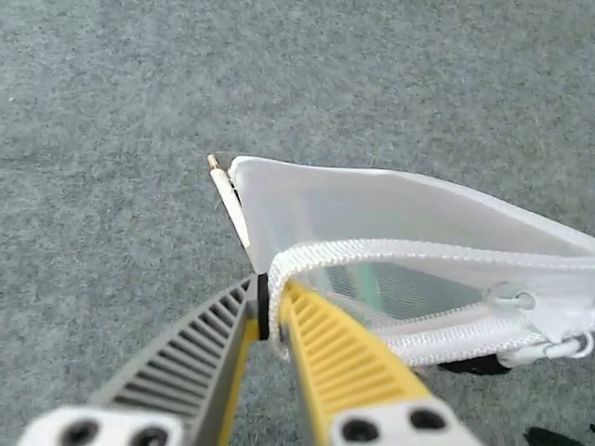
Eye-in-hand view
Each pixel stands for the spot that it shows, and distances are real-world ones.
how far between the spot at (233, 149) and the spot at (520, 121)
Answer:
It's about 10.1 inches.
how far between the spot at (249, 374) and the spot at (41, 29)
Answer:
It's about 11.1 inches.
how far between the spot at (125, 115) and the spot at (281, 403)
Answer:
It's about 8.6 inches.
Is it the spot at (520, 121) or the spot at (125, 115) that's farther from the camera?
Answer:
The spot at (520, 121), by depth.
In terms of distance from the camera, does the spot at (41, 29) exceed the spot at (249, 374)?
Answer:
Yes
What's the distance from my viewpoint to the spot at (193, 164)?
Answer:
Close to 11.7 inches.
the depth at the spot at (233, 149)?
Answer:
Roughly 12.1 inches.
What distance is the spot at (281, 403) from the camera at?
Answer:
That's 10.3 inches.
